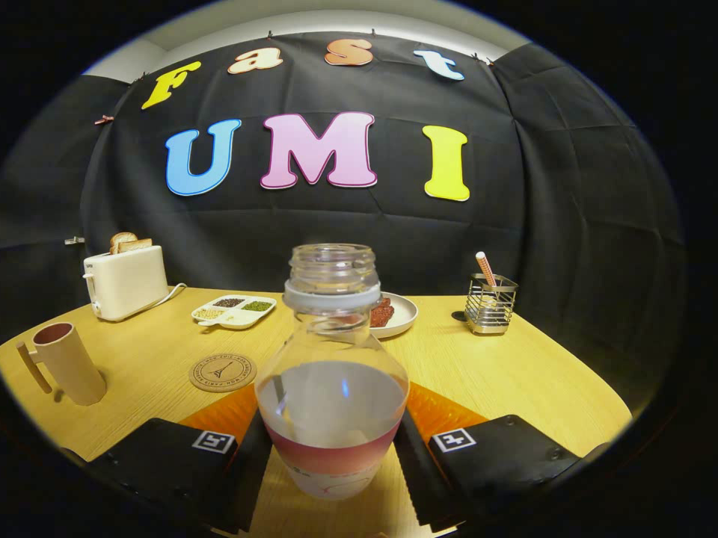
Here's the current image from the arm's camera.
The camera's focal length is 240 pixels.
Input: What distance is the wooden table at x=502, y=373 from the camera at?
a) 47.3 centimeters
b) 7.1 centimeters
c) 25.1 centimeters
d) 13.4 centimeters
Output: c
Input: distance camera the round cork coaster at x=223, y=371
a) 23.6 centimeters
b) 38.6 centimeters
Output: a
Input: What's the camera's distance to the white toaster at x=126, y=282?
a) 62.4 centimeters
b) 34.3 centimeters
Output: b
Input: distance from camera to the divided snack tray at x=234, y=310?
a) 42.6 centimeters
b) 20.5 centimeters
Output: a
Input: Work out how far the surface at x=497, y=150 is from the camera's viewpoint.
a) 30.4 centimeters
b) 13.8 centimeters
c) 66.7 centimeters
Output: c
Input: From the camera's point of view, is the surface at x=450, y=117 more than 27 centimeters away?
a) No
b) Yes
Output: b
